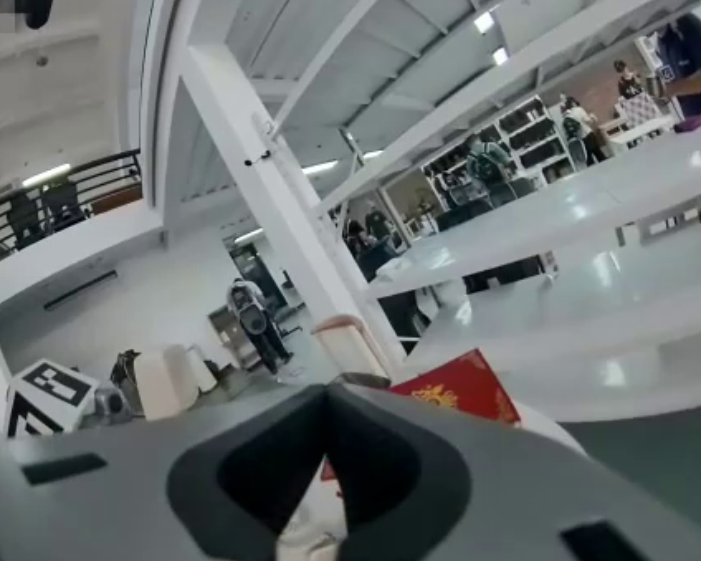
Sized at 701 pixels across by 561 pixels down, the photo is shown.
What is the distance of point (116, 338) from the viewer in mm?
2784

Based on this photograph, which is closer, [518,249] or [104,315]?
[518,249]

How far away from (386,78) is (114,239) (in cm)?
337.4

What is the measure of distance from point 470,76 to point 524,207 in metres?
5.24

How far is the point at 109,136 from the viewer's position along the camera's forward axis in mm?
3492

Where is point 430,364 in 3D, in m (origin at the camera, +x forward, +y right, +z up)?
(1.069, 0.355, -0.373)

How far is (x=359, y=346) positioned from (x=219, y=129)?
1.26 m

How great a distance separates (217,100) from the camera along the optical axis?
0.91 m

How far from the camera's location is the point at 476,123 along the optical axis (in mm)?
977

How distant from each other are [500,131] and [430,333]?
17.469 feet

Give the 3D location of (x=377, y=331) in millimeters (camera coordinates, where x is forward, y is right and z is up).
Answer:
(1217, 135, -251)

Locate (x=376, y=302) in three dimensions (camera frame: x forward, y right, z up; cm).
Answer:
(125.2, 12.9, -10.8)

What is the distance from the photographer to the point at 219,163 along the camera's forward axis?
267.8 centimetres

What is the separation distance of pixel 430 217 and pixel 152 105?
608.3 cm

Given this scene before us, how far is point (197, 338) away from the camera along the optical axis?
144.08 inches

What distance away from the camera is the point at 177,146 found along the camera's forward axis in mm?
1584

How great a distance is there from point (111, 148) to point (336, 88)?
20.789 ft

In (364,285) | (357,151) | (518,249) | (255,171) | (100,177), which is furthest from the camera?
(100,177)

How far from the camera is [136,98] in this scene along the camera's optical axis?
2684 millimetres

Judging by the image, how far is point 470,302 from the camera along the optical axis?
1.39 m

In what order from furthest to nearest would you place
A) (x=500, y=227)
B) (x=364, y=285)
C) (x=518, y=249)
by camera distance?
1. (x=364, y=285)
2. (x=500, y=227)
3. (x=518, y=249)

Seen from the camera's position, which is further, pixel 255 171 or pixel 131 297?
pixel 131 297

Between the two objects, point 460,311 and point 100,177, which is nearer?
point 460,311
